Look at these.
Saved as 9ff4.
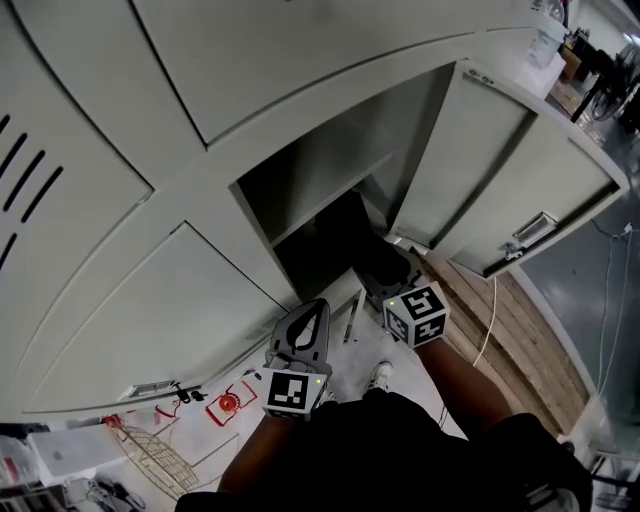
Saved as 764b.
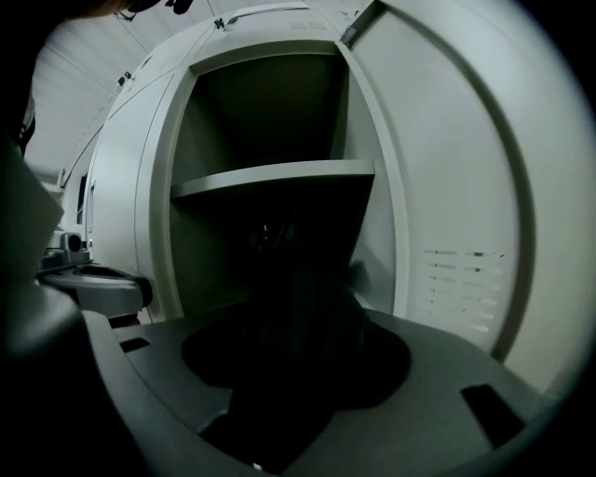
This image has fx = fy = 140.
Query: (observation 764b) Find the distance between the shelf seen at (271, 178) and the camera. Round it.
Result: 16 centimeters.
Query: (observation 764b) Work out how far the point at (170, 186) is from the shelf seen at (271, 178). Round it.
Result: 14 centimeters.
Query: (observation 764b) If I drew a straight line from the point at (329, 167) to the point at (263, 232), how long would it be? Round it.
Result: 37 centimeters.
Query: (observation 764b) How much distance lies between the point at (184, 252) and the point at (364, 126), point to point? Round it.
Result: 31 centimeters.
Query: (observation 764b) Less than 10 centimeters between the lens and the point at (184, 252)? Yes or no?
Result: No.
